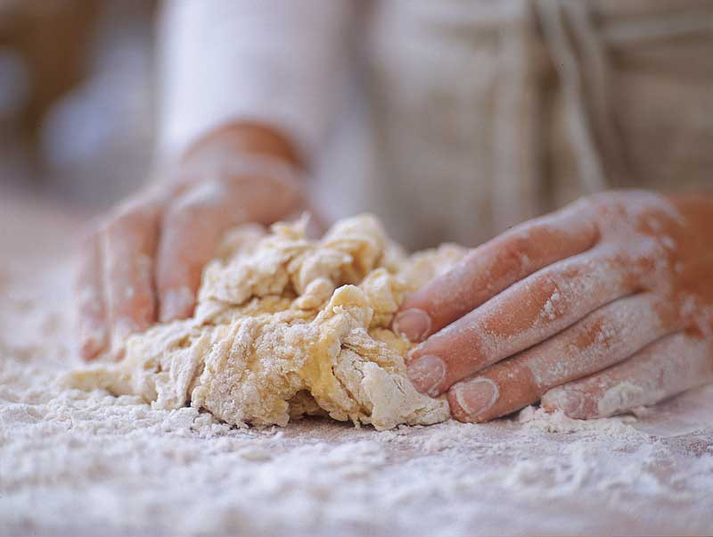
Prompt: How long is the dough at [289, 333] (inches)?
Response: 6.1 inches

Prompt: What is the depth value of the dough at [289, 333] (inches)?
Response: 14.3 inches

